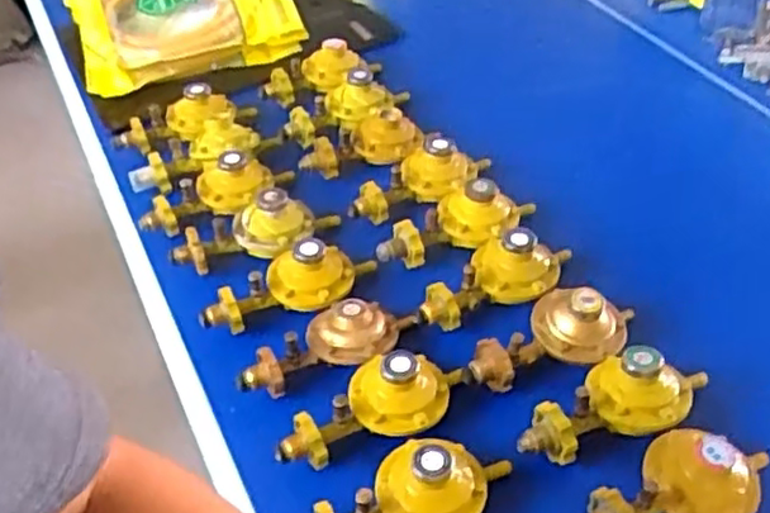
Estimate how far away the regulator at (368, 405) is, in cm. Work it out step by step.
Edge pixels: (276, 448), (463, 379)
Actual size ~ 16.6 cm
Size in the image = sqrt((463 - 276)**2 + (448 - 379)**2) = 199 px
Focal length ~ 810 px
Distance from the camera = focal length * actual size / size in the image = 810 * 16.6 / 199 = 67.6 cm
